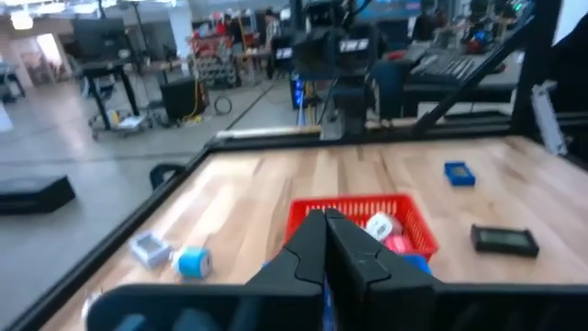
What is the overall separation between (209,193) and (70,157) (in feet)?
12.347

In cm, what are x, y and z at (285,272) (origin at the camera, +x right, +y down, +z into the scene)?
(-0.2, 2.1, 6.1)

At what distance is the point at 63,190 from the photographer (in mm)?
2428

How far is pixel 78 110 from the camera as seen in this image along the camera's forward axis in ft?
16.585

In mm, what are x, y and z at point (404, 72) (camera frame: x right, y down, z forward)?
(338, -301, 928)

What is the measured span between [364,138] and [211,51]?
4707 mm

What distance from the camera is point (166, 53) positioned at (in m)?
4.694

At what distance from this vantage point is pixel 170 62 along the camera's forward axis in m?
4.727

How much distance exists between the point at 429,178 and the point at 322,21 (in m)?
0.326

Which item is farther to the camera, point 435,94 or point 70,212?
point 70,212

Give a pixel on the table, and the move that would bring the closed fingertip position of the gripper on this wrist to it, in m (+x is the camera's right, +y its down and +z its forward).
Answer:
(248, 193), offset (-0.098, 0.027, 0.433)

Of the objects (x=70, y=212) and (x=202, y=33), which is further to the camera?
(x=202, y=33)

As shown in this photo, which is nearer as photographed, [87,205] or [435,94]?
[435,94]

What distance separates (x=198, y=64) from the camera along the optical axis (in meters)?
4.821

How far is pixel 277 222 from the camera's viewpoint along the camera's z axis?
0.448 meters

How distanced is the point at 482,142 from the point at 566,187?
0.676 ft

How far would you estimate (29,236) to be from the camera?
201.6cm

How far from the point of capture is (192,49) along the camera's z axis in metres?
4.735
